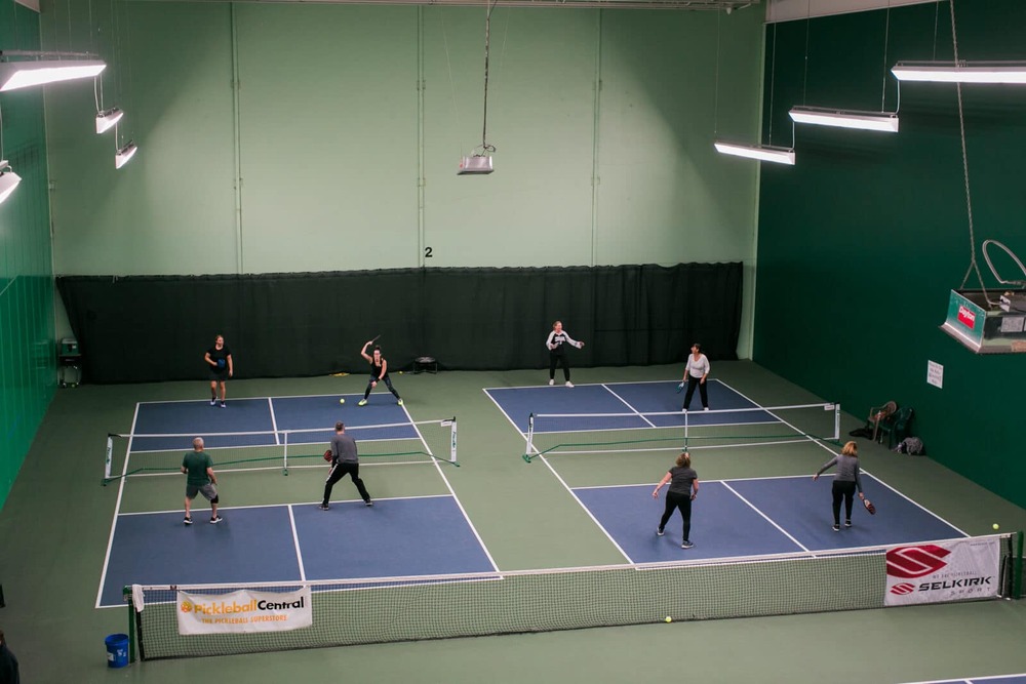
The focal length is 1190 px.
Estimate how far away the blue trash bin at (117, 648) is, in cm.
1253.9
